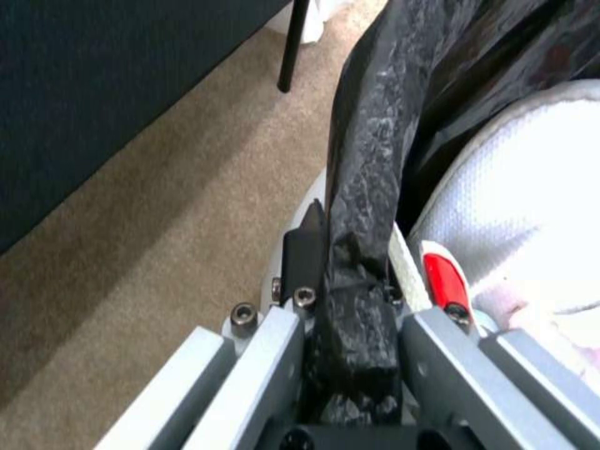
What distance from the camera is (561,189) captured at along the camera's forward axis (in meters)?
0.172

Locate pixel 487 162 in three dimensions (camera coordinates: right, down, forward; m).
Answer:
(0.116, -0.028, 0.188)

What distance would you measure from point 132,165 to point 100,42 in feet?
0.929

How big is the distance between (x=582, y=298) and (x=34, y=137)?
1.098 ft

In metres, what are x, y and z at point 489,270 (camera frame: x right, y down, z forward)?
(0.123, 0.023, 0.197)

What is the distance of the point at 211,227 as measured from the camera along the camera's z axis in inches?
17.62

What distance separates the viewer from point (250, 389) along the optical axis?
2.61 inches

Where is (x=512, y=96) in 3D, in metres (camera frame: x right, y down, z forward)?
(0.125, -0.056, 0.178)

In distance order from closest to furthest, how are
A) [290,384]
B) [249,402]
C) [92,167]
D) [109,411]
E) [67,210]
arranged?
[249,402] < [290,384] < [92,167] < [109,411] < [67,210]

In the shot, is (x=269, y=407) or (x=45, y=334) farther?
(x=45, y=334)

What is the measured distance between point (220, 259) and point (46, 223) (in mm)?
220

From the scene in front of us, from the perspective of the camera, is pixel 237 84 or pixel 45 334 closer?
pixel 45 334

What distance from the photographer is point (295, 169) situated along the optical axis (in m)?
0.527

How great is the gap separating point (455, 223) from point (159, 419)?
19.5 cm

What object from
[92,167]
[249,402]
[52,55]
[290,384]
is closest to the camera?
[249,402]

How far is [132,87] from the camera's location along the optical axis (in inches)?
9.16

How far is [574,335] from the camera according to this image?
0.177 metres

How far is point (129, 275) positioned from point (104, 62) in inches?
9.80

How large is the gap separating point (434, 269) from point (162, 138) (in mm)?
444

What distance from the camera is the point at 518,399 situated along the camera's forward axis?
0.200 feet

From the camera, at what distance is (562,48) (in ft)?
0.519

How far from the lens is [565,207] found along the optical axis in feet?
0.564

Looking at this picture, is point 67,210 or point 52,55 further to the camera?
point 67,210
